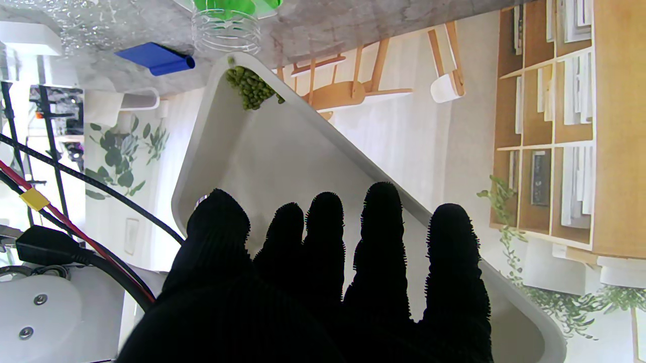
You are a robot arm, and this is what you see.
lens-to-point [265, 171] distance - 0.250 m
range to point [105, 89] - 0.828 m
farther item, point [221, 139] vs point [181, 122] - point [181, 122]
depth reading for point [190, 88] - 0.860 m
